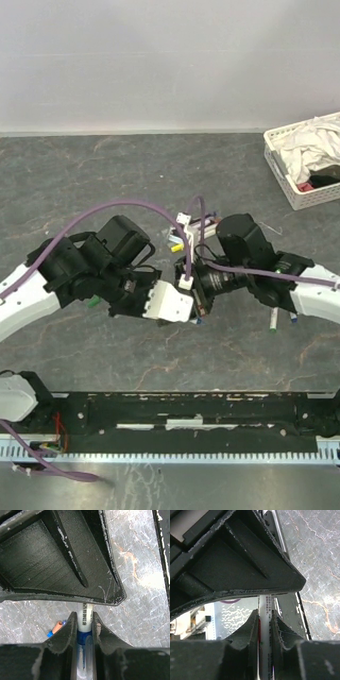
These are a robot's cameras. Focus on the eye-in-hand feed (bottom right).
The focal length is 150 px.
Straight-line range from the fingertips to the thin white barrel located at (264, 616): 29 millimetres.
